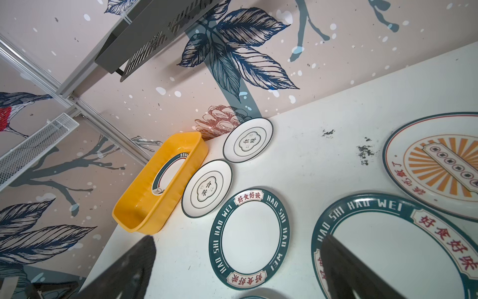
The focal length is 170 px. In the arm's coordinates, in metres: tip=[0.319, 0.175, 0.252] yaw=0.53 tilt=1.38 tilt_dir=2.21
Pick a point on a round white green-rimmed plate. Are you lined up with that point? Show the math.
Round white green-rimmed plate: pixel (249, 236)
Where the gripper would land, going straight down: below the picture
Gap right in the picture: about -0.104 m
Gap up in the picture: about 0.118 m
Picture right, in the arm's axes = (cos(yaw), sin(yaw)) = (cos(0.53), sin(0.53)) = (0.863, 0.506)
Picture up, in the arm's axes = (-sin(yaw), cos(yaw)) = (-0.506, 0.863)
Move = gap right * picture right + gap up * picture up = -0.104 * (0.863, 0.506) + 0.118 * (-0.506, 0.863) = (-0.149, 0.049) m
Target = tip + move = (0.319, 0.175) + (-0.149, 0.049) = (0.170, 0.224) m
Distance to move = sqrt((-0.149)^2 + 0.049^2) = 0.157 m
Lined up (within 0.02 m)? 0.157 >= 0.02, so no
